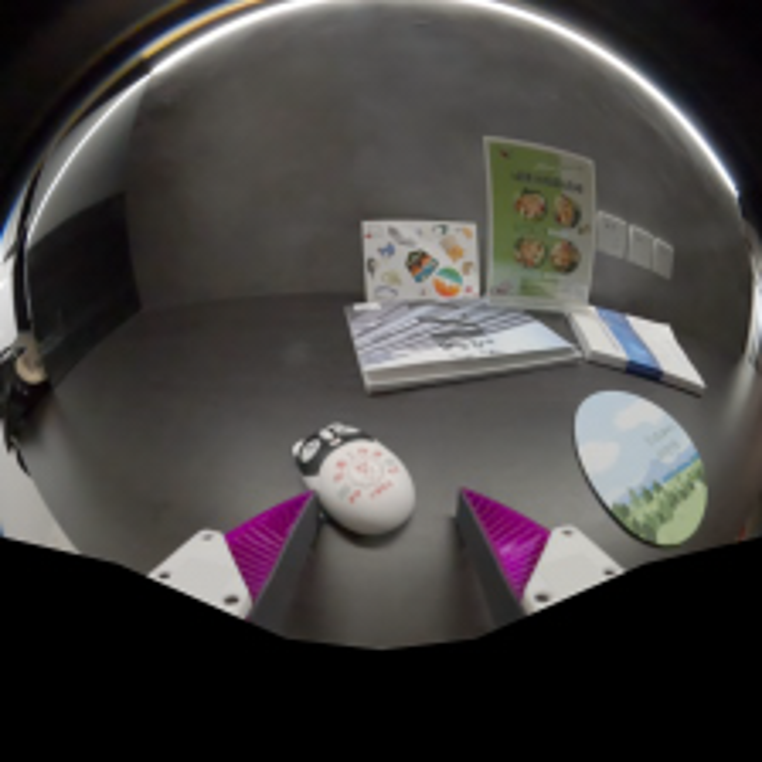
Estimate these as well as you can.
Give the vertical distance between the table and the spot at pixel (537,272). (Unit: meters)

0.085 meters

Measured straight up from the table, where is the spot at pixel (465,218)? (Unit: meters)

0.161 meters

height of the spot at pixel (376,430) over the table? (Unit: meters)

0.000 meters

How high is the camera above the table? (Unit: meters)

0.186 meters

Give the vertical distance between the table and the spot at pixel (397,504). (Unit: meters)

0.024 meters

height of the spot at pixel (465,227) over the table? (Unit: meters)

0.144 meters

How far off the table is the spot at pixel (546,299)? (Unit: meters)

0.037 meters

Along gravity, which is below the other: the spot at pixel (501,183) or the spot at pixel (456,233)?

the spot at pixel (456,233)

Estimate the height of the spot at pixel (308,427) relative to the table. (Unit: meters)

0.000 meters

